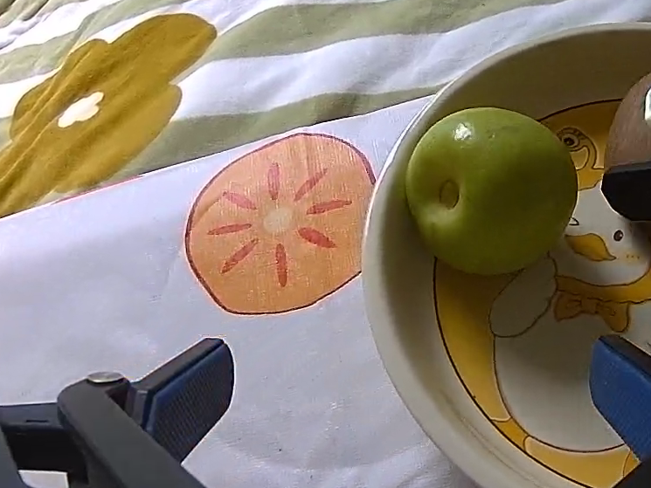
1. need width of the green apple
Answer in centimeters.
5.4
